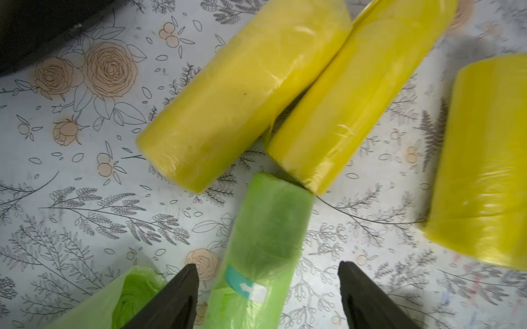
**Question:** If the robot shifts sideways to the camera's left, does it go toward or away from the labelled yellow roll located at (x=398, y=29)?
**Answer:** away from

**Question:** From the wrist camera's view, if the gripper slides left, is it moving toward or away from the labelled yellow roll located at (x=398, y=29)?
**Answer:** away from

